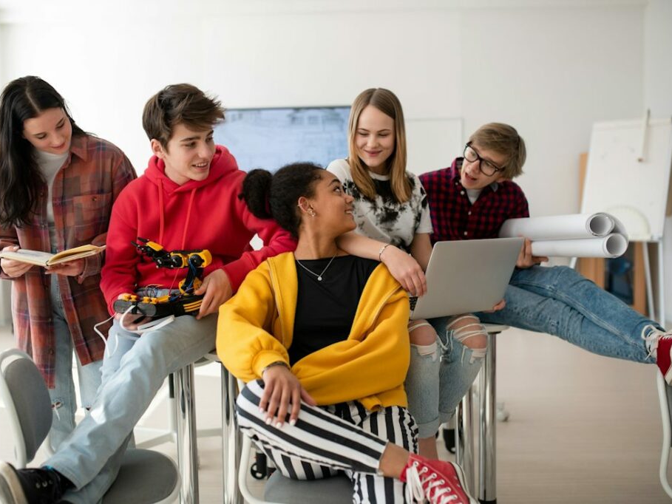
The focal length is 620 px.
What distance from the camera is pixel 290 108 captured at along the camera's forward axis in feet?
17.5

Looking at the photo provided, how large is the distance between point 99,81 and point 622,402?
186 inches

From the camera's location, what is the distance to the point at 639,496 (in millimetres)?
2171

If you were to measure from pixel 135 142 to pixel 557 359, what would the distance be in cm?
385

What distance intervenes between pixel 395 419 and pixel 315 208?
0.61 m

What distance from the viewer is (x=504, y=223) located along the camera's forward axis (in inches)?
91.2

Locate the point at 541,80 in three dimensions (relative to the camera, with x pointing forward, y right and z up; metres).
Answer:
(5.33, 1.76, 1.46)

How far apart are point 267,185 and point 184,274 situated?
0.36 m

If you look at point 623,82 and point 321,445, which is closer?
point 321,445

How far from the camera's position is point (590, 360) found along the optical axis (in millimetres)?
3997

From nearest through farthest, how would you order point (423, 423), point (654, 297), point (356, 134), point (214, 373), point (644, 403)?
point (423, 423)
point (356, 134)
point (644, 403)
point (214, 373)
point (654, 297)

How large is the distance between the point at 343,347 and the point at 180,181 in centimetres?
78

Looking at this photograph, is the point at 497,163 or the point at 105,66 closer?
the point at 497,163

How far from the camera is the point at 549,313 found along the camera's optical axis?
80.7 inches

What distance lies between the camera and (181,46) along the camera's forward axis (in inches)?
210

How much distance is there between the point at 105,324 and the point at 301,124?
3613mm

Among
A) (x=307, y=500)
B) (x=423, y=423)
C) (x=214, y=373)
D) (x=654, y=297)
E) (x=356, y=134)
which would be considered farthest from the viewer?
(x=654, y=297)

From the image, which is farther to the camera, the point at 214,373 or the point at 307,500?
the point at 214,373

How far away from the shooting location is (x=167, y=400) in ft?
11.0

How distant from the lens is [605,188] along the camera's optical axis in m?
4.89

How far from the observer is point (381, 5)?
5.22m

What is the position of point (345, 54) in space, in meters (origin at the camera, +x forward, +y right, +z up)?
(5.32, 0.08, 1.70)

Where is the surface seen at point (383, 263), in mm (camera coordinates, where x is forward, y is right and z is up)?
(1693, 129, -31)
